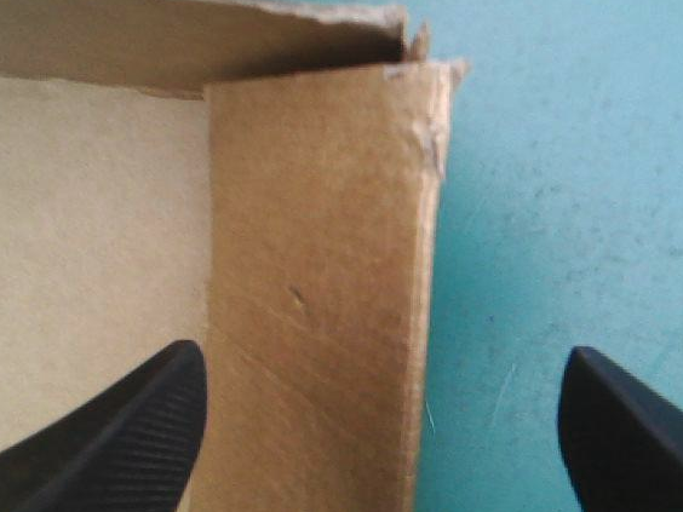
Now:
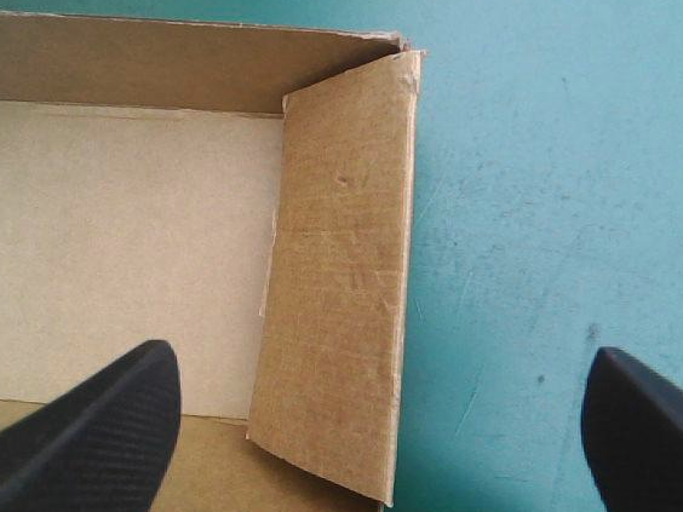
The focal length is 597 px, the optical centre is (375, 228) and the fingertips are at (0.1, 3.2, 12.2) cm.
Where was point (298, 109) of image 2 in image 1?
[226, 119]
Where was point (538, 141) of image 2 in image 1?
[641, 152]
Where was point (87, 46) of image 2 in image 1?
out of view
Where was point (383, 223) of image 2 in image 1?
[363, 434]
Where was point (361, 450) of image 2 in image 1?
out of view
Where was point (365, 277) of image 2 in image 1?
out of view
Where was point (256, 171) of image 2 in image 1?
[175, 188]
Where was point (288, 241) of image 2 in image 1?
[222, 351]
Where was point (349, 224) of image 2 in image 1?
[307, 389]
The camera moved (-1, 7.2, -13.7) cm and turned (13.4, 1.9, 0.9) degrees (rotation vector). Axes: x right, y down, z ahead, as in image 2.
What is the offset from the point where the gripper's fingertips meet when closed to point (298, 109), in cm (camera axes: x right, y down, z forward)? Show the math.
In image 1: (226, 119)
Lens distortion: small
With the camera's turn undone = (226, 119) rotated by (-13.4, -1.9, -0.9) degrees = (206, 262)
Shift in y = 262 - 109 = 153 px
Pixels from centre = 262 - 228 = 34 px
Depth = (focal length * move down - pixels from centre * move ahead) / shift = (597 * 7.2 - 34 * (-13.7)) / 153 = (4298.4 - (-465.8)) / 153 = 4764.2 / 153 = 31.1 cm
Right of the camera = (x - centre x) * depth / focal length = (298 - 375) * 31.1 / 597 = -4.0 cm
Down from the camera = (y - centre y) * depth / focal length = (109 - 228) * 31.1 / 597 = -6.2 cm
From the fingertips = (right, down, depth) - fingertips = (-4.0, -6.2, 31.1) - (0.1, 3.2, 12.2) = (-4.1, -9.4, 18.9) cm
Between the fingers? no
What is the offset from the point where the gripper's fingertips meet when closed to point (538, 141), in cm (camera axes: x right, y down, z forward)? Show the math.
In image 1: (641, 152)
Lens distortion: small
With the camera's turn undone = (641, 152) rotated by (-13.4, -1.9, -0.9) degrees = (617, 288)
Shift in y = 288 - 141 = 147 px
Pixels from centre = 288 - 228 = 60 px
Depth = (focal length * move down - pixels from centre * move ahead) / shift = (597 * 7.2 - 60 * (-13.7)) / 147 = (4298.4 - (-822)) / 147 = 5120.4 / 147 = 34.8 cm
Right of the camera = (x - centre x) * depth / focal length = (538 - 375) * 34.8 / 597 = 9.5 cm
Down from the camera = (y - centre y) * depth / focal length = (141 - 228) * 34.8 / 597 = -5.1 cm
From the fingertips = (right, down, depth) - fingertips = (9.5, -5.1, 34.8) - (0.1, 3.2, 12.2) = (9.4, -8.3, 22.6) cm
Between the fingers? no
